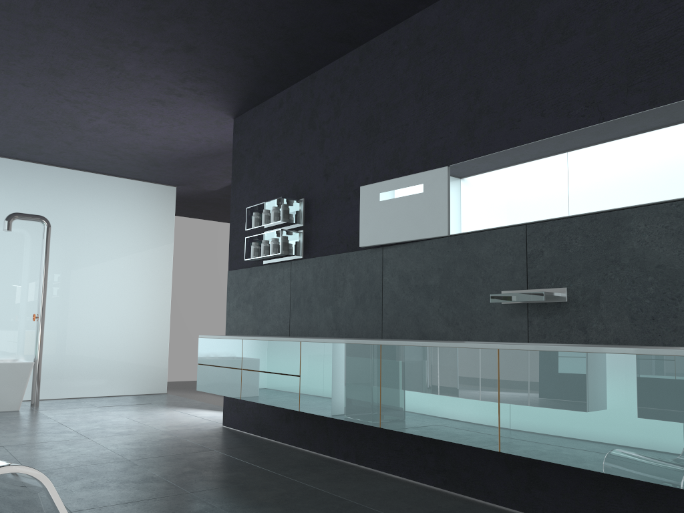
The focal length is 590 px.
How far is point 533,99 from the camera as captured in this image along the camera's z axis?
3962 mm

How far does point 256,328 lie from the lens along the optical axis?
21.6 ft

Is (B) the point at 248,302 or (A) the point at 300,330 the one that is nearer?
(A) the point at 300,330

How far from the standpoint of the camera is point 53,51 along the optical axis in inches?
225

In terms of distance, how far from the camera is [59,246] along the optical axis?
9.67 m

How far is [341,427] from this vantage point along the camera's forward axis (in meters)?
5.30

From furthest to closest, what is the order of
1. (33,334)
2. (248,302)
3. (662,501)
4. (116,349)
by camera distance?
(116,349) > (33,334) > (248,302) > (662,501)

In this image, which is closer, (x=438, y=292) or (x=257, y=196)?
(x=438, y=292)

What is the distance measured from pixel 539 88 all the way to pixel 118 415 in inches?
259

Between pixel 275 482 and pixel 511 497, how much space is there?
1.72 meters

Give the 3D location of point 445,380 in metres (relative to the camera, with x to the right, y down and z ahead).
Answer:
(0.59, 0.64, 3.40)

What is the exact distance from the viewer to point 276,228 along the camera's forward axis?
6.27 meters

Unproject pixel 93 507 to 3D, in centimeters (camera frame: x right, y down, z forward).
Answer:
(-158, 152, 377)

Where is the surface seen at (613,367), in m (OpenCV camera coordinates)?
(1.21, 0.44, 2.64)

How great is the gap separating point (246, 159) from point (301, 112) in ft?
3.89

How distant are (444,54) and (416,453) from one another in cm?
311

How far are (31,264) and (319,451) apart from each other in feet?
20.9

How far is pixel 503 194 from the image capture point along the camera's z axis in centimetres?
405

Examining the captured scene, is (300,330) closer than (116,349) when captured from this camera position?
Yes

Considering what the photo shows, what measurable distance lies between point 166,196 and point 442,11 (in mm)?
7385

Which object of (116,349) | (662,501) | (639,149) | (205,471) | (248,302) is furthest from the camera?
(116,349)

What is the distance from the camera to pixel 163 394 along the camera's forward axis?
10464mm

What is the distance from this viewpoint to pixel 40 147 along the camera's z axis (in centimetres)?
875
